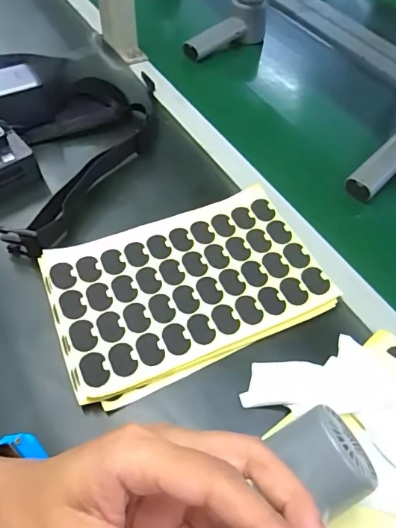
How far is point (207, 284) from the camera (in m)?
0.38
